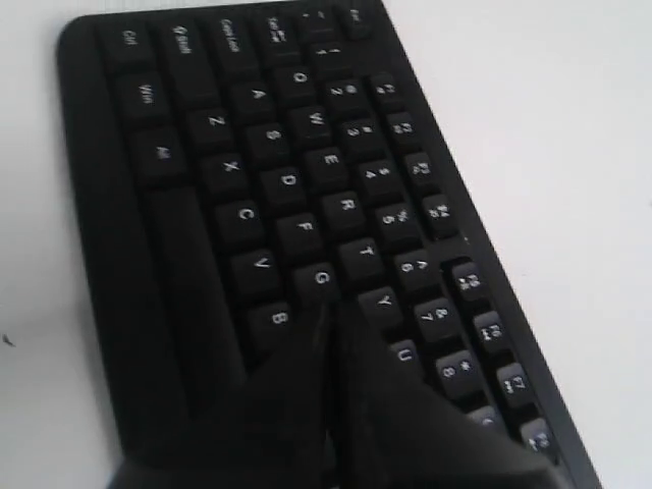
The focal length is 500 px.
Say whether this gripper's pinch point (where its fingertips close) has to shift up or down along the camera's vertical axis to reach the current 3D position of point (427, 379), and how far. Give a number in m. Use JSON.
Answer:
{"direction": "down", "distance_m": 0.020}

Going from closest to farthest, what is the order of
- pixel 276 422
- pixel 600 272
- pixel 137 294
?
pixel 276 422, pixel 137 294, pixel 600 272

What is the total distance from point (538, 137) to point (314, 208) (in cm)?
14.3

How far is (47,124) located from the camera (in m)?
0.188

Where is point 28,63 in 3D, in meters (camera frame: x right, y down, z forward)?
(-0.114, -0.062, 0.194)

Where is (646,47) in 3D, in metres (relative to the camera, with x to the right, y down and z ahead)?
(0.203, -0.112, 0.320)

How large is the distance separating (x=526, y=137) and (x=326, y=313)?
19.4cm

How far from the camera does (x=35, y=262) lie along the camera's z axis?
0.558ft

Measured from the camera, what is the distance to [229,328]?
162mm

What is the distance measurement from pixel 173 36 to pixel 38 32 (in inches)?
2.17

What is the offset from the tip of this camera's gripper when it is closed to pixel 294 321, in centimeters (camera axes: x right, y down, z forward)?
(-1.2, -0.1, 4.9)

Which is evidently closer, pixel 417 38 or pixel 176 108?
pixel 176 108

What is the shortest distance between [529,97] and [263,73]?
0.151 m

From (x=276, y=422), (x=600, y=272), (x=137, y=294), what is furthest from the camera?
(x=600, y=272)

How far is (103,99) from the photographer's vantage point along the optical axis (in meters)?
0.183

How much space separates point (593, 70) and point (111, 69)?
0.260m

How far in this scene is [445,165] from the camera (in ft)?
0.688

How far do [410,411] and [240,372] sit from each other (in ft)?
0.324

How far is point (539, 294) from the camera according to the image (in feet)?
0.747

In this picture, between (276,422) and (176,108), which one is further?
(176,108)

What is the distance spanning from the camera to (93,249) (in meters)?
0.166

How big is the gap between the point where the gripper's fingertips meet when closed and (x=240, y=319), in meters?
0.054

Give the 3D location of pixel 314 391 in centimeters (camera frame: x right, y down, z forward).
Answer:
(-0.2, 2.5, 7.6)

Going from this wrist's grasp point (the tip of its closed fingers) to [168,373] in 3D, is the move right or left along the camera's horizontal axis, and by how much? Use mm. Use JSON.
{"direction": "left", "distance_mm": 50}

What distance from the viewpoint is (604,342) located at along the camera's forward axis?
22.9cm

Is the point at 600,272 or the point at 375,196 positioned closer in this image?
the point at 375,196

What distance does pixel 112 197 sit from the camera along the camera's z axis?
0.171 m
